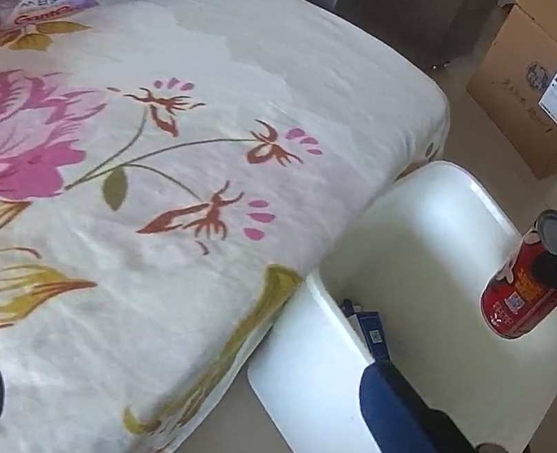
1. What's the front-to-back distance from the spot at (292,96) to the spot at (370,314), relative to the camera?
About 223 millimetres
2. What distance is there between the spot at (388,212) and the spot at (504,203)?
About 607 millimetres
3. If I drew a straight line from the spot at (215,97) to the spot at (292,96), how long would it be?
About 54 millimetres
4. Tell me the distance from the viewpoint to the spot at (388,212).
About 371 millimetres
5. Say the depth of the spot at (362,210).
About 244 millimetres
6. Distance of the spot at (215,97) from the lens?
About 258 millimetres
